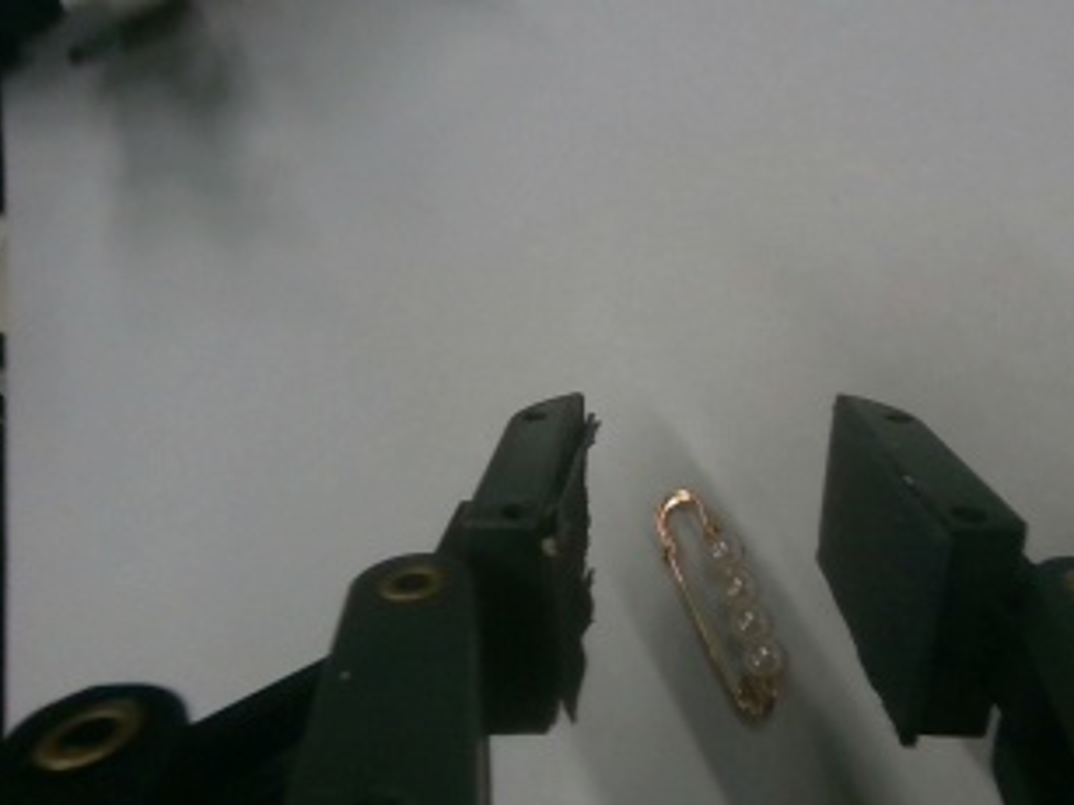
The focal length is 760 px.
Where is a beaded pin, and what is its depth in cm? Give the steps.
Pixel: (722, 607)
Edge pixels: (676, 490), (771, 712)
Size in pixels = sqrt((771 - 676)^2 + (712 - 490)^2) = 241 px
Actual size ≈ 4.0 cm
Distance from the camera = focal length * actual size / size in pixels = 760 * 4.0 / 241 = 12.6 cm
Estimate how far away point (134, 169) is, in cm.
22.9
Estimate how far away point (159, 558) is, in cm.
15.2
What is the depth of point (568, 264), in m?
0.169
